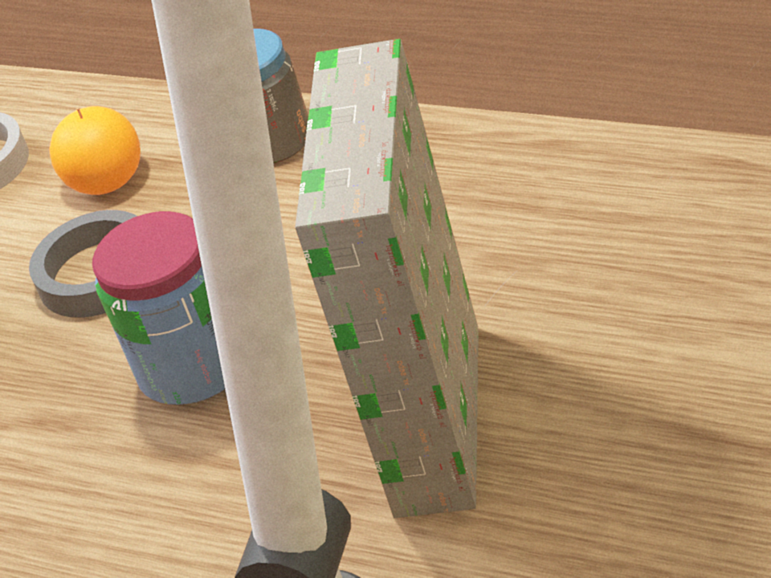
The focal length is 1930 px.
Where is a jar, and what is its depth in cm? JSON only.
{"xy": [160, 306], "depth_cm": 134.4}
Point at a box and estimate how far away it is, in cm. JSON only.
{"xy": [391, 277], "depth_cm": 114.0}
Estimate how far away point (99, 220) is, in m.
1.563
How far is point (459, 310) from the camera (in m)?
1.325
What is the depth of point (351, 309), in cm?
115.9
